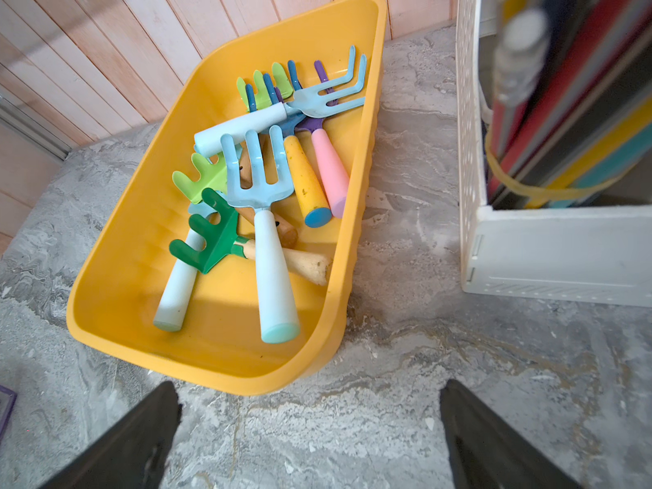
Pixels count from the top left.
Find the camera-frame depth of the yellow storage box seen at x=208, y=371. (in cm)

approx. 15.0 centimetres

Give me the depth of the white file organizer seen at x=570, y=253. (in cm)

approx. 13.1 centimetres

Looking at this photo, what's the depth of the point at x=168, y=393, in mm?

approx. 86 millimetres

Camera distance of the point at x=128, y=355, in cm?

approx. 17.2 centimetres

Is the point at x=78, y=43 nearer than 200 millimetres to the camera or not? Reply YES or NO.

NO

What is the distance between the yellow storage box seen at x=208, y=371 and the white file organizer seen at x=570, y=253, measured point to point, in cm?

approx. 19.0 centimetres

